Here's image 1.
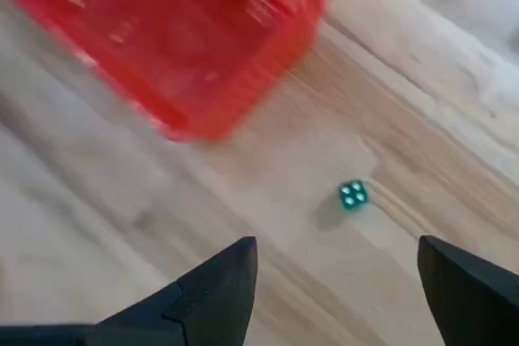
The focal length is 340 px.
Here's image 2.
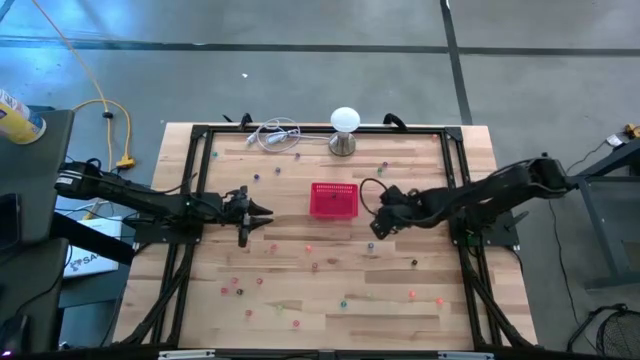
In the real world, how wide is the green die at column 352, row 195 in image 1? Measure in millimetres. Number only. 15
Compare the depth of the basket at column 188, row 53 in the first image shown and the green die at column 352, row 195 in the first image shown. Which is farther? basket
